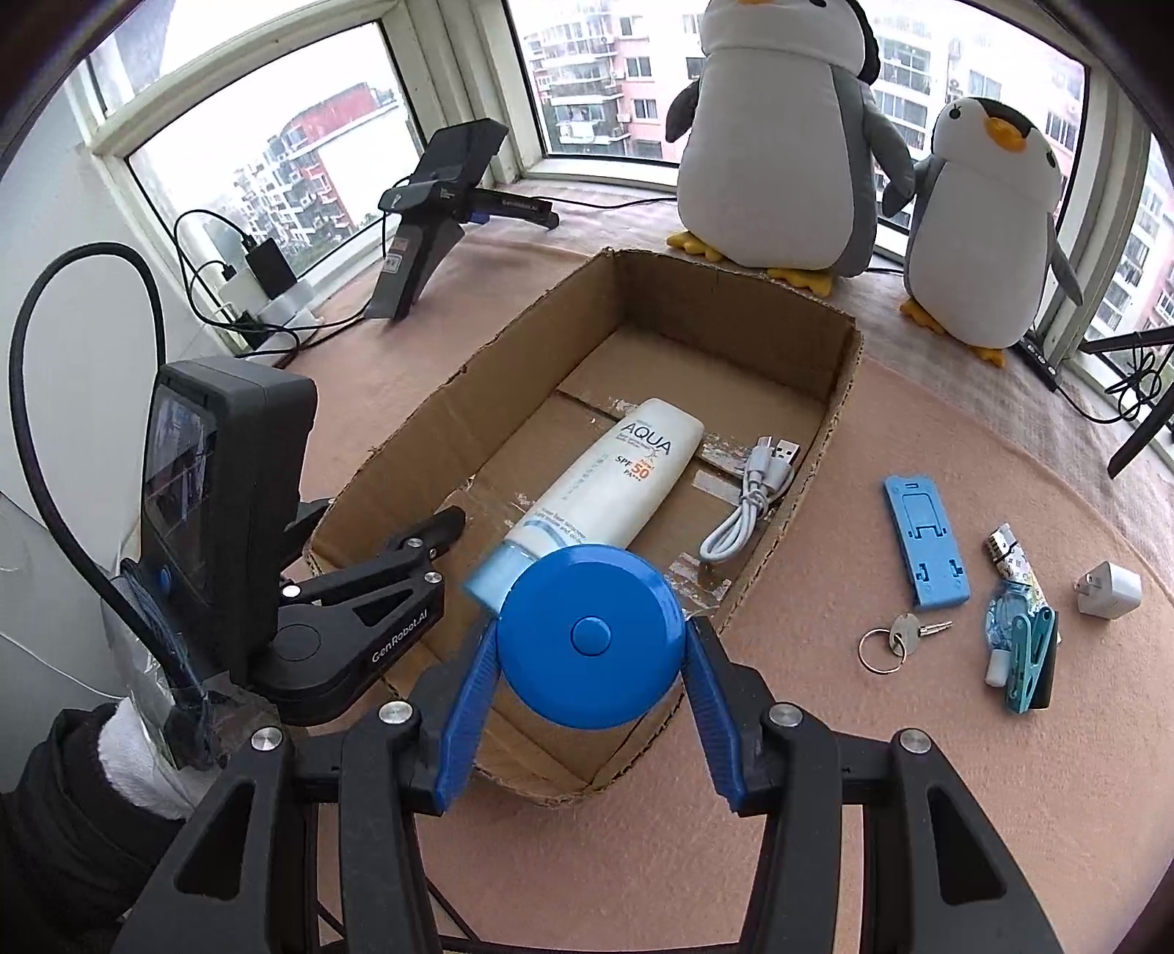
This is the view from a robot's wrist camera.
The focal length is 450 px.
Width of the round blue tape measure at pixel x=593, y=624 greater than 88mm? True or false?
false

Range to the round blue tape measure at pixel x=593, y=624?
It's roughly 11.0cm from the lens.

